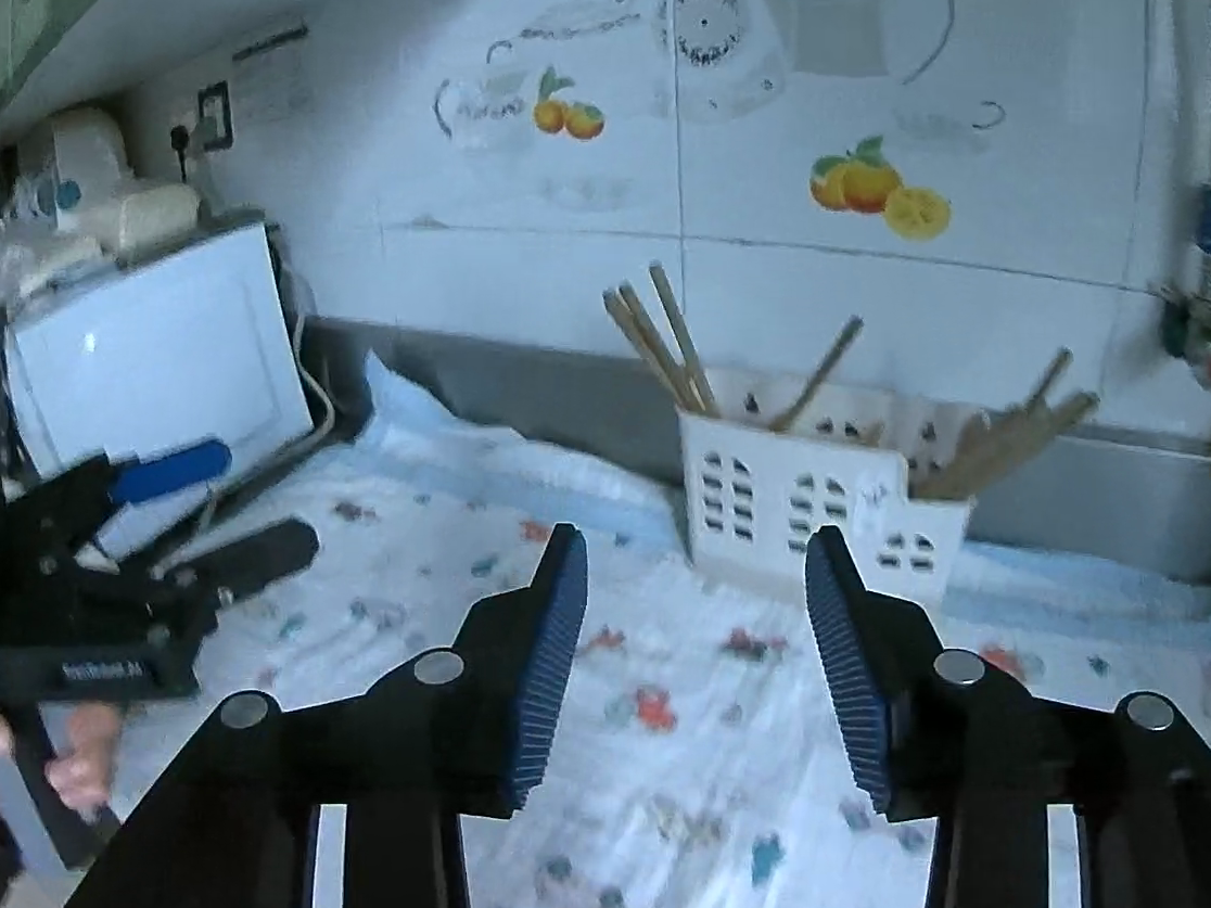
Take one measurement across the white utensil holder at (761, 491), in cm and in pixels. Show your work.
Actual size ≈ 18.6 cm
Edges: (687, 497), (961, 545)
Size in the image = √((961 − 687)² + (545 − 497)²) = 278 px
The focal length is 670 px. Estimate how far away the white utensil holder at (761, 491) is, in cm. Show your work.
Depth = focal length × actual size ÷ size in the image = 670 × 18.6 ÷ 278 = 44.8 cm
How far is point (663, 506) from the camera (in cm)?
54.3
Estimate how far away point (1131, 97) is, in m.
0.340
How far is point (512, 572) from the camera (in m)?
0.486
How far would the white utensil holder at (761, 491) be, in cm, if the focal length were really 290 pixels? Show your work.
Depth = focal length × actual size ÷ size in the image = 290 × 18.6 ÷ 278 = 19.4 cm
